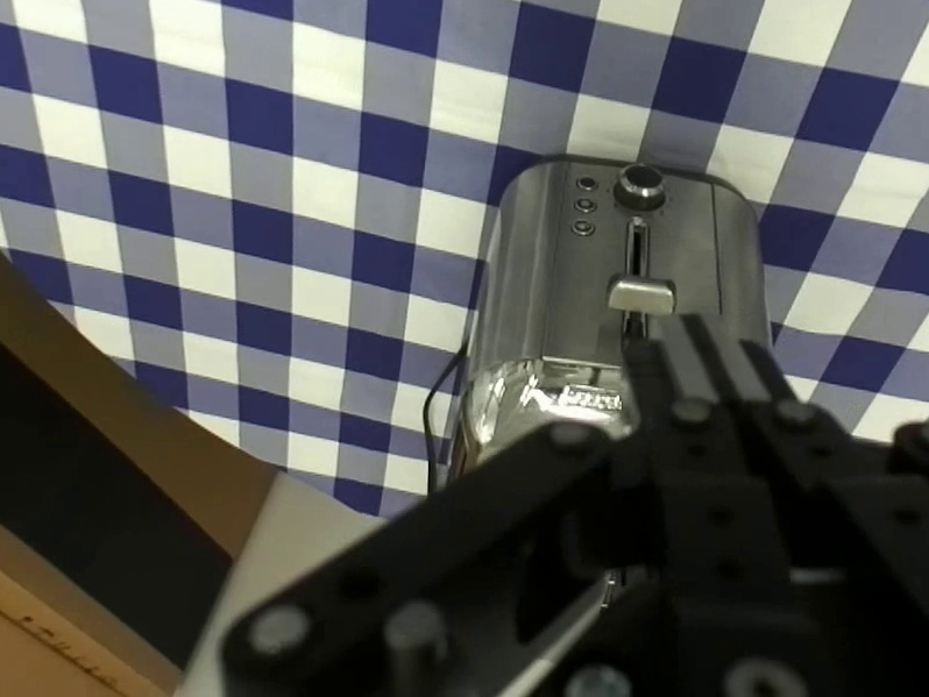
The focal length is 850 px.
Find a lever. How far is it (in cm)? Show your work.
Pixel: (643, 297)
Opposite edges: (608, 292), (676, 300)
Size in pixels = √((676 - 608)² + (300 - 292)²) = 68 px
Real size ≈ 2.9 cm
Distance = focal length × real size / size in pixels = 850 × 2.9 / 68 = 36.2 cm
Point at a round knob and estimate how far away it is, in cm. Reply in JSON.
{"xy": [639, 185], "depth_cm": 43.9}
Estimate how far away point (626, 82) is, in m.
0.461
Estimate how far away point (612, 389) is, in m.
0.375
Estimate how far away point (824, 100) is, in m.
0.454
